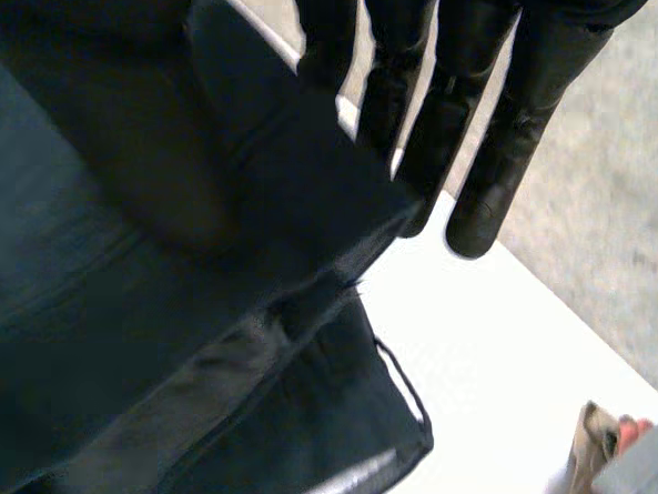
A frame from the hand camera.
Input: Report the depth value at the surface at 587,376. Answer in millimeters. Leave out the unit.
Output: 469
Input: Is it the surface at 609,423 or the surface at 639,178 that's closer to the camera?
Output: surface at 609,423
Input: Compute the norm of the vector from the surface at 614,240 to the surface at 587,376. Answer in millimeters. Leave out the unit.
Output: 185
Input: Find the distance between the surface at 614,240 and the camera. Answer in millimeters. Leave out the unit.
Output: 545
Input: Which is the more faraway one, the surface at 464,268 or the surface at 523,280?
Output: surface at 523,280
Input: Camera-to-surface at 515,299 range (millimeters)? Leave out the unit.
Output: 506
